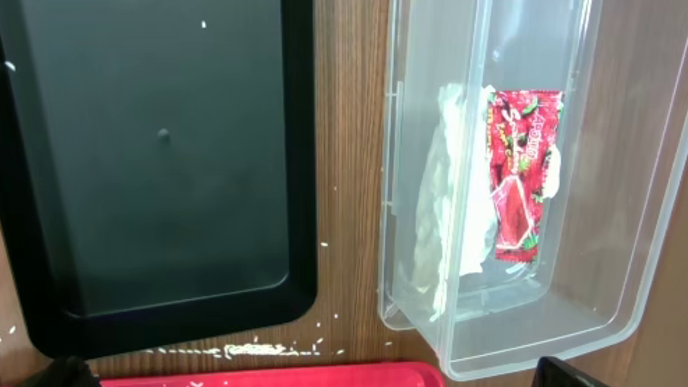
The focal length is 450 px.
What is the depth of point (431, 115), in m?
0.310
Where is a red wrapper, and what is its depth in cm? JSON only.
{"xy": [524, 109], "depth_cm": 33.5}
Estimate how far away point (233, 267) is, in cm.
34.1
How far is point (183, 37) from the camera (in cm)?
28.3
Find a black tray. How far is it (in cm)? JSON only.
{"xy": [138, 66], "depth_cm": 28.0}
